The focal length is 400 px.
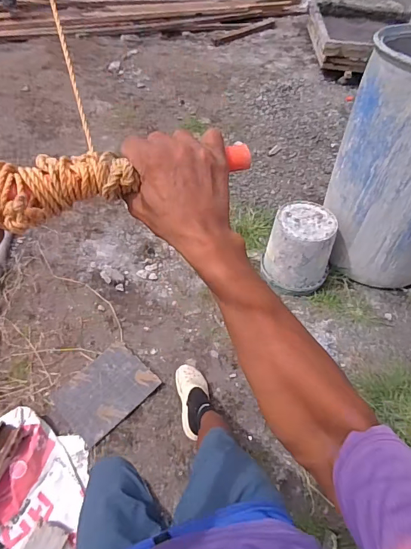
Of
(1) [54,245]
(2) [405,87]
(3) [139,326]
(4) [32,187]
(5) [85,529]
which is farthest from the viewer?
(1) [54,245]

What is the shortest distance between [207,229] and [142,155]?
9.1cm

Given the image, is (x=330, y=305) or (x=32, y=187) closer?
(x=32, y=187)

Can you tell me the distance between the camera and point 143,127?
2556mm

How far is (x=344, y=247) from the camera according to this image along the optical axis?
171.9 centimetres

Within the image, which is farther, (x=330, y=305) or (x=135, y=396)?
(x=330, y=305)

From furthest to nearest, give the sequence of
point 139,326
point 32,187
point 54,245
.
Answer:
point 54,245, point 139,326, point 32,187

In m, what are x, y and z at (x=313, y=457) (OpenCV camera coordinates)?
(0.093, 0.155, 0.342)

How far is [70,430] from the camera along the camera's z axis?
1.386 m

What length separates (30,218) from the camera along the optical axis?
1.160 ft

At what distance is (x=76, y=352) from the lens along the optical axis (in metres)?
1.554

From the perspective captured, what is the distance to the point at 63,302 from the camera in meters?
1.667

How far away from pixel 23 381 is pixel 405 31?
6.287ft

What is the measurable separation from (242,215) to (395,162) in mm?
860

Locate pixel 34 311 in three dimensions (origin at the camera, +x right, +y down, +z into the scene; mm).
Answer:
(-682, 145, 1639)

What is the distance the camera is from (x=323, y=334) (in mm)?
1631

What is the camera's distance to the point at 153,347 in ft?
5.139

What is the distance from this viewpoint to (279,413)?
35.5 centimetres

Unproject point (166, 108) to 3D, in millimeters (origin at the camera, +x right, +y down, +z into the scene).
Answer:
(-251, -1104, 2649)

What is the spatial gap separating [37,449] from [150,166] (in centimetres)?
124.5

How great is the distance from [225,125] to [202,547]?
2479mm

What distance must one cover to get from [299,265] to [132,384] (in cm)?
79.9

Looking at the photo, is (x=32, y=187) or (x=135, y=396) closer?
(x=32, y=187)
